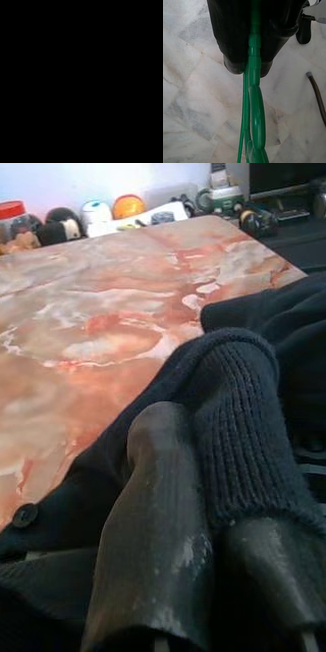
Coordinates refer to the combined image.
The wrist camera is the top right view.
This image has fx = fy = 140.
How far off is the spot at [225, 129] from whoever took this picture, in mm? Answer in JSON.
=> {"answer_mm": 653}
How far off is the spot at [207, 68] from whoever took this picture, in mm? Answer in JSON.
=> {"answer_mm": 614}
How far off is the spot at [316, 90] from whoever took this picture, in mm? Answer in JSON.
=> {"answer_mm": 635}
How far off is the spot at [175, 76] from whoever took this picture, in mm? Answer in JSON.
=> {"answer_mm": 613}
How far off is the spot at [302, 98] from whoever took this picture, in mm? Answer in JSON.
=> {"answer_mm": 650}
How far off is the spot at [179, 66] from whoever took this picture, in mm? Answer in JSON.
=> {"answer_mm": 607}
